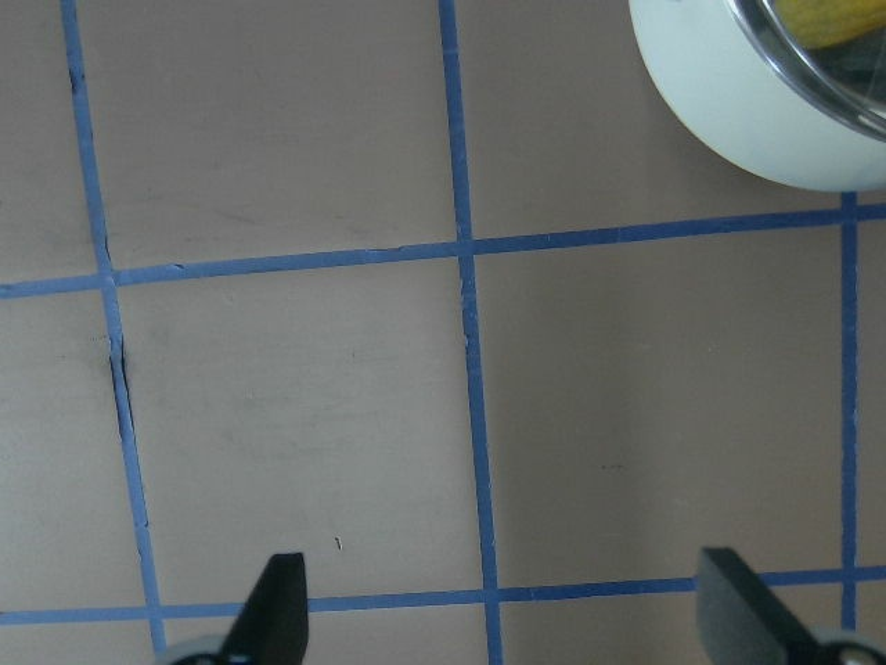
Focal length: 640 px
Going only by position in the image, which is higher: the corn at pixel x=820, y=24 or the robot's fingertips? the corn at pixel x=820, y=24
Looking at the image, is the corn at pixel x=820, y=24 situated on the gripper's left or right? right
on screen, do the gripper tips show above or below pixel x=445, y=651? above
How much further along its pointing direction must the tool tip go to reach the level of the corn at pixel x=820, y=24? 183 mm
